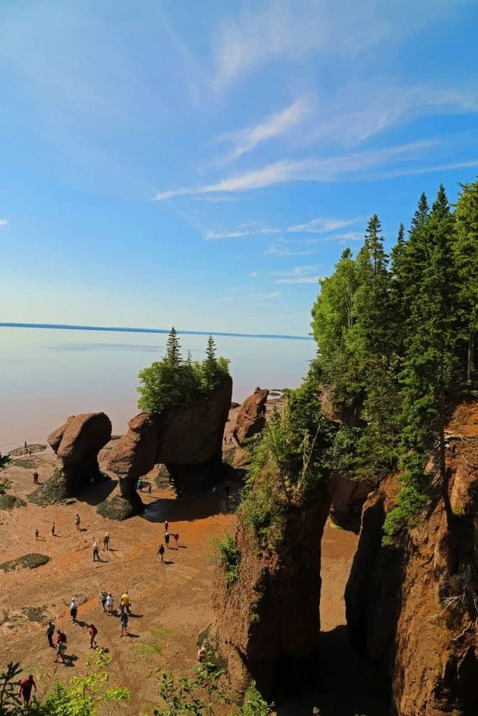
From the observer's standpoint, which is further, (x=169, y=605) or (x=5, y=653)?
(x=169, y=605)

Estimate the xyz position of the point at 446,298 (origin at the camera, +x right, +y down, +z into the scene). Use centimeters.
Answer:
(757, -219, 1424)

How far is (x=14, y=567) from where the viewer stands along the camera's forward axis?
2328 centimetres

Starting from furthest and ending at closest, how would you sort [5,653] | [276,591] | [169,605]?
[169,605] > [5,653] > [276,591]

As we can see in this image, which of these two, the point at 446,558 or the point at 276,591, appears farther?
the point at 276,591

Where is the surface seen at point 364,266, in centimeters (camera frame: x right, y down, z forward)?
(1107, -813, 3444)

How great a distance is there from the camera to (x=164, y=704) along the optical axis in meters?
15.1

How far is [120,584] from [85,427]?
1486 centimetres

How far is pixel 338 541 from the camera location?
24.7 m

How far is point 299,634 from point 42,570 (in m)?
16.4

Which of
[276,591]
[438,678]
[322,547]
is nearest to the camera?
[438,678]

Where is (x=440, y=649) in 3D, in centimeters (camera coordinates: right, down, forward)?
(559, 811, 1082)

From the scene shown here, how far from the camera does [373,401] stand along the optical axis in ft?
51.3

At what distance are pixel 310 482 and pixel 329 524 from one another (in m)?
14.5

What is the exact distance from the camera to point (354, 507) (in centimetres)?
2534

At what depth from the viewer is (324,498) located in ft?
48.9

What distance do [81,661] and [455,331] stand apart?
20.8m

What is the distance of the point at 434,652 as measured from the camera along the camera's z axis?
1094 cm

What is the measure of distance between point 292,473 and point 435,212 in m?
14.7

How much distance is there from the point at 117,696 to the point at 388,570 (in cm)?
970

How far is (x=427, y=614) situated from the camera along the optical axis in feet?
37.9

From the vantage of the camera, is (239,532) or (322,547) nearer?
(239,532)

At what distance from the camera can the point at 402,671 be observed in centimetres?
1198
